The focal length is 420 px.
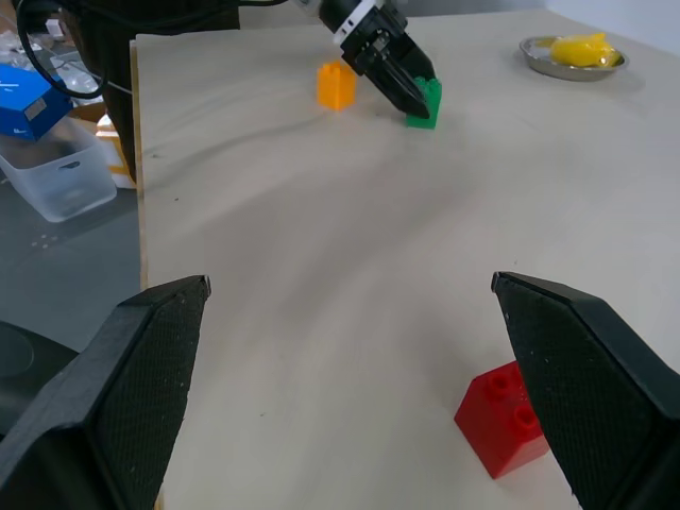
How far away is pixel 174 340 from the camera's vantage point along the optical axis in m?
0.08

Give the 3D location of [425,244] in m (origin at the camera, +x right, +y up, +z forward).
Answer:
(0.065, 0.006, 0.293)

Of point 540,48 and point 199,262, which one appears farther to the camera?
point 540,48

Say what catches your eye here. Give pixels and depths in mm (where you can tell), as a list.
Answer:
- red cube (505, 420): 163 mm
- clear bin (58, 175)
- green cube (434, 103): 408 mm

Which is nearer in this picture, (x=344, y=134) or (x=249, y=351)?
(x=249, y=351)

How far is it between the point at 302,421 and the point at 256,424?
0.02 m

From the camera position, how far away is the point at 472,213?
1.057 ft

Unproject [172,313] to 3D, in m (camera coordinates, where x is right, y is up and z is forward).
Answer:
(-0.032, -0.012, 0.083)

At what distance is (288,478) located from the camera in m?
0.18

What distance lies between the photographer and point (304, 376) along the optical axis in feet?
0.71

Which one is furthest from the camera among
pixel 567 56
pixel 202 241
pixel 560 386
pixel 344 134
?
pixel 567 56

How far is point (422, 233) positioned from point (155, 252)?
187 millimetres

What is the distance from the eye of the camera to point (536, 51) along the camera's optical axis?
0.59 m

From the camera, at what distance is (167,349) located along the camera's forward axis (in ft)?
0.26

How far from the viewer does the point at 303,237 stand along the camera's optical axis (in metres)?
0.30

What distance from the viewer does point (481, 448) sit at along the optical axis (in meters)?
0.18
